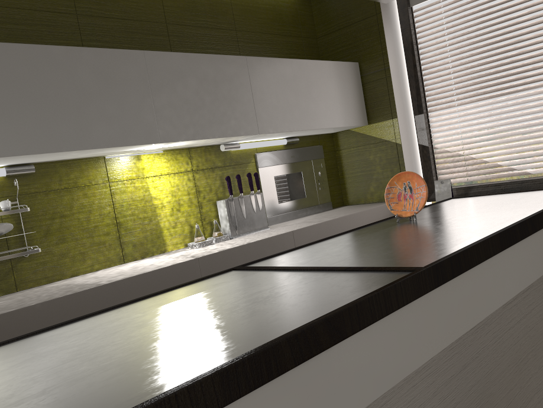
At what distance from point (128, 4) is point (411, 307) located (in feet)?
7.69

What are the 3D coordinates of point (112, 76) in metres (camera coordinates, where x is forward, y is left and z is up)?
(2.31, 0.70, 0.56)

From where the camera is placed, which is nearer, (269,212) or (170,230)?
(170,230)

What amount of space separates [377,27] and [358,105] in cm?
52

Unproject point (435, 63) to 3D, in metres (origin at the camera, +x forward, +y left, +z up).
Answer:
(11.98, -3.73, 3.20)

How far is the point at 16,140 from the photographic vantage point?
2.00 metres

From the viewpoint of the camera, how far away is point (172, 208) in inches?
113

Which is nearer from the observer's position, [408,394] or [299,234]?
[408,394]

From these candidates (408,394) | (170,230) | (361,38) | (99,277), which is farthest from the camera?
(361,38)

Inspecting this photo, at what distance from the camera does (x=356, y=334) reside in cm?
97

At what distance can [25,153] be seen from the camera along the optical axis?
6.63 feet

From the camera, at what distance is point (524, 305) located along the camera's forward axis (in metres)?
2.06

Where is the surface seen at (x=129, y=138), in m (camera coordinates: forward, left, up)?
(2.34, 0.63, 0.29)

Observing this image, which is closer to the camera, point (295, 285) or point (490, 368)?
point (295, 285)

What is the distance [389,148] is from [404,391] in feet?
7.75

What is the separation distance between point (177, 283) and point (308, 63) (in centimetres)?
167

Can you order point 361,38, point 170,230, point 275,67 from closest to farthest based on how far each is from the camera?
1. point 170,230
2. point 275,67
3. point 361,38

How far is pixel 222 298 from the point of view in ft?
4.04

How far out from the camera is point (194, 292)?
1.35 metres

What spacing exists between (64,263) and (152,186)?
2.01ft

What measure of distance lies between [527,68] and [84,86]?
246 centimetres

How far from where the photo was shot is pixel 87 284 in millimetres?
2138

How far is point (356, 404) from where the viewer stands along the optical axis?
954 mm
